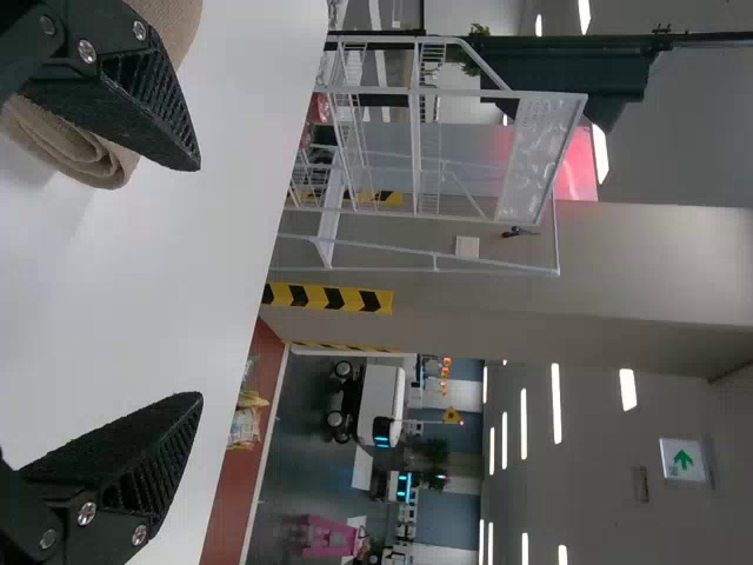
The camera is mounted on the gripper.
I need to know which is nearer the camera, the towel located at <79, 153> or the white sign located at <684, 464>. The towel, it seems.
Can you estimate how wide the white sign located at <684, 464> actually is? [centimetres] 23.3 centimetres
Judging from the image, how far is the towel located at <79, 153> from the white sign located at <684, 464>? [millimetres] About 3357 millimetres, straight-line.
